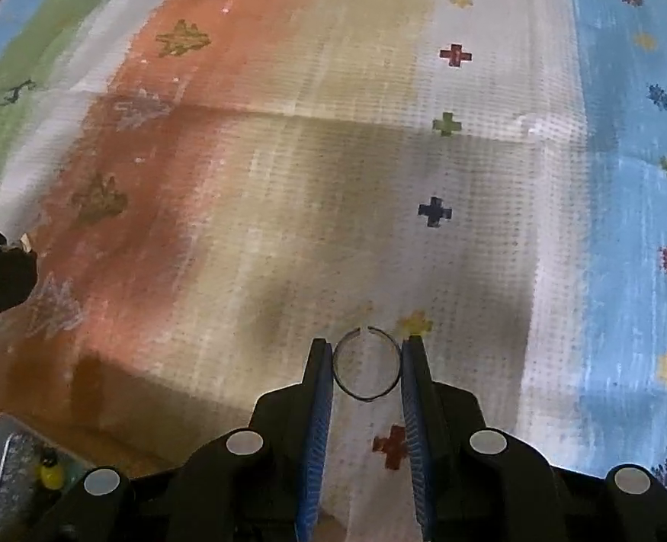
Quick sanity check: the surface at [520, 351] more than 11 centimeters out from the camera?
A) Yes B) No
A) Yes
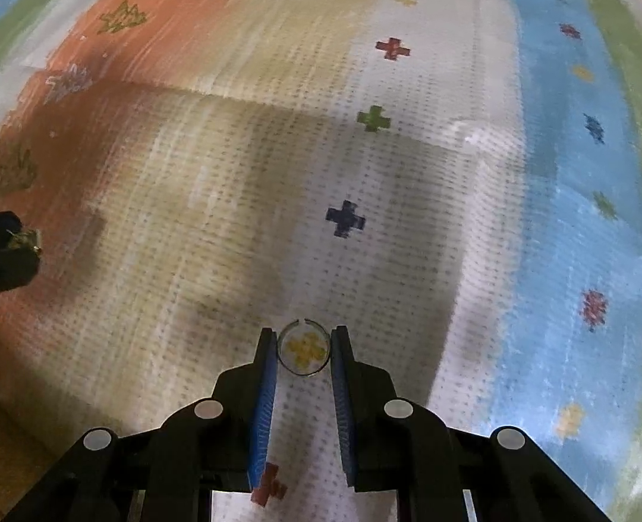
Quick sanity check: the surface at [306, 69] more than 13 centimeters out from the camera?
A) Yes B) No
A) Yes
